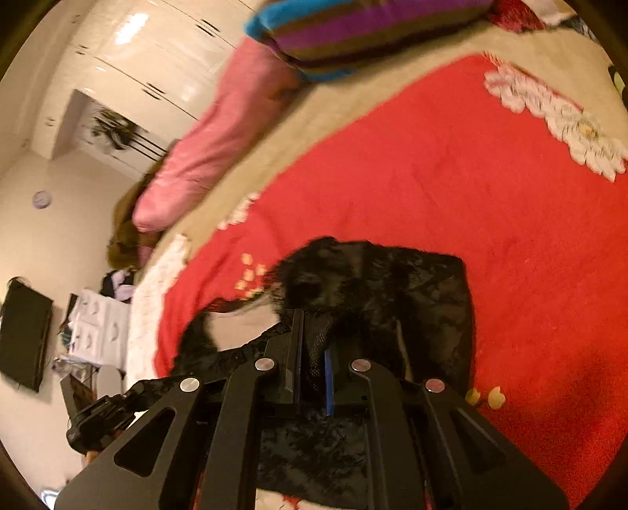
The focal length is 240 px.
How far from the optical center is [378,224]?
235 mm

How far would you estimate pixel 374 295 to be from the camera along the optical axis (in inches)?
6.94

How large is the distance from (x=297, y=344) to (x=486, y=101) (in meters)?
0.32

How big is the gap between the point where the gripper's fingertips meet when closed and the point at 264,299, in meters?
0.17

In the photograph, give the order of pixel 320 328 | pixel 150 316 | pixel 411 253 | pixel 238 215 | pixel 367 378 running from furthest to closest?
pixel 150 316 > pixel 238 215 > pixel 411 253 > pixel 320 328 > pixel 367 378

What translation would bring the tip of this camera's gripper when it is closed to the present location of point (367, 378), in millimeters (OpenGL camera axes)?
(17, -3, 60)

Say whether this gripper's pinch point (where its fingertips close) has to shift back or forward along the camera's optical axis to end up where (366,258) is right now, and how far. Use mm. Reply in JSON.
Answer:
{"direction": "forward", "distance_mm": 70}

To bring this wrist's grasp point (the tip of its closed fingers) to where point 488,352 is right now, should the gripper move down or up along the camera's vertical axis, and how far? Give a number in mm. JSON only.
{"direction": "down", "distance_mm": 33}

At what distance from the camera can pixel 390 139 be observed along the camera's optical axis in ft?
0.87

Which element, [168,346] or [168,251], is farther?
[168,251]

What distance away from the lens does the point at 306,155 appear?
35.8cm

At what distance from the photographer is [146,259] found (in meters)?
0.95

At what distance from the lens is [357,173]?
0.28 metres

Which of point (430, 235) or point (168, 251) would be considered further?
point (168, 251)

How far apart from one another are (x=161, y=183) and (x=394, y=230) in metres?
0.83

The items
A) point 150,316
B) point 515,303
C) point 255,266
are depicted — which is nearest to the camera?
point 515,303

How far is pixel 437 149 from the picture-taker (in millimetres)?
216

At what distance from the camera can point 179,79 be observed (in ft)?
4.92

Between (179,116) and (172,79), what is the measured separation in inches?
16.18

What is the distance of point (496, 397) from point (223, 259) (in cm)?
42.0

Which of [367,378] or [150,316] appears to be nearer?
[367,378]

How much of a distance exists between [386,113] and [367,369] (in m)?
0.33

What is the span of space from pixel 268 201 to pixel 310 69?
0.36 meters

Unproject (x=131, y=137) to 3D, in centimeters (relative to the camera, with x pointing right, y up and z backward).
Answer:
(-219.0, 143.4, -201.8)

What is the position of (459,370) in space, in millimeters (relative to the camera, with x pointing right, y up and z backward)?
(96, -74, -122)

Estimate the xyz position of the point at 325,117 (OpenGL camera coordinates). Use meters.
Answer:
(0.026, 0.273, -0.414)

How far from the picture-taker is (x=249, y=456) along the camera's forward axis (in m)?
0.04
